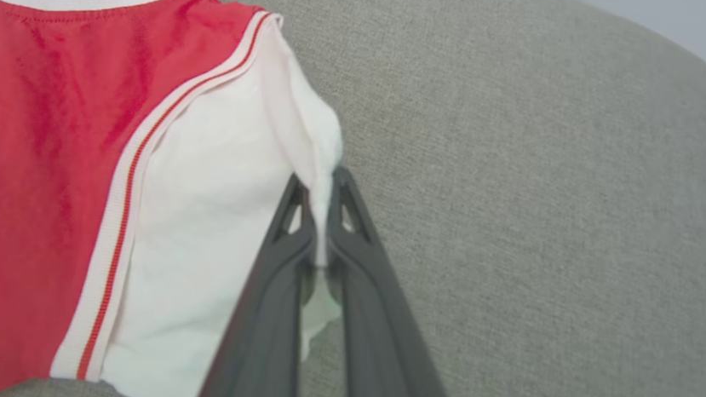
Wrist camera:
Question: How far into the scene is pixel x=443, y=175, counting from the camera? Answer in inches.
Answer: 9.2 inches or so.

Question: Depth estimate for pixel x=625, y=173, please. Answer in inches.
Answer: I'd say 10.7 inches.

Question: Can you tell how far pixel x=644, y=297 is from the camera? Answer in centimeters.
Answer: Estimated at 23.9 centimeters.

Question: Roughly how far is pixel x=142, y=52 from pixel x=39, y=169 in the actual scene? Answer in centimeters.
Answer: About 6.8 centimeters.

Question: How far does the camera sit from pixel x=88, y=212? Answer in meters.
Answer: About 0.160 meters from the camera.

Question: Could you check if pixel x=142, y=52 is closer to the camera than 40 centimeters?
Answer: yes

